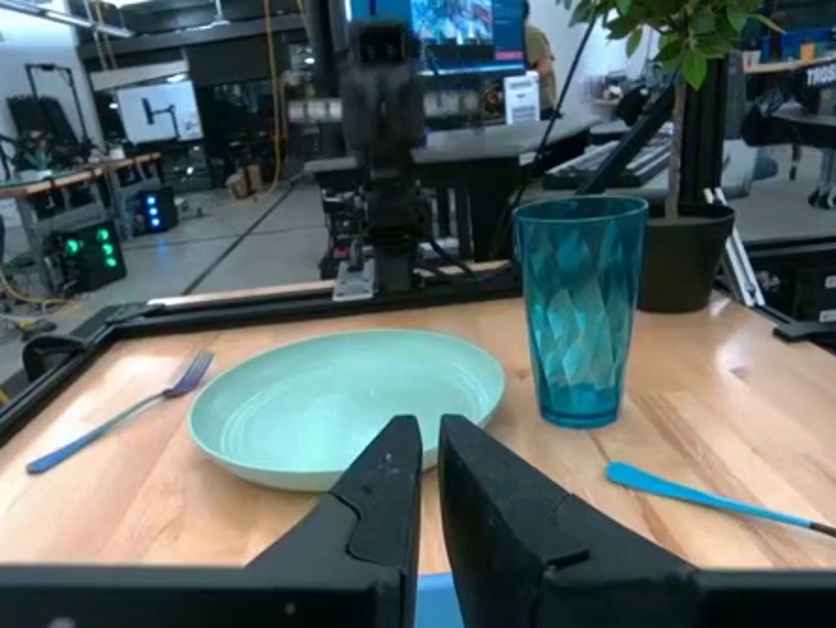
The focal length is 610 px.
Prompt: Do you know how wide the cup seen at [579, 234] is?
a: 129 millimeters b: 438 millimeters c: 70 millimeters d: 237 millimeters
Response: c

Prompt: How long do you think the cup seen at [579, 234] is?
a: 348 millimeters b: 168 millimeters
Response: b

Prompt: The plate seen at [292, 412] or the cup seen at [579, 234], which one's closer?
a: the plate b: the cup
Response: b

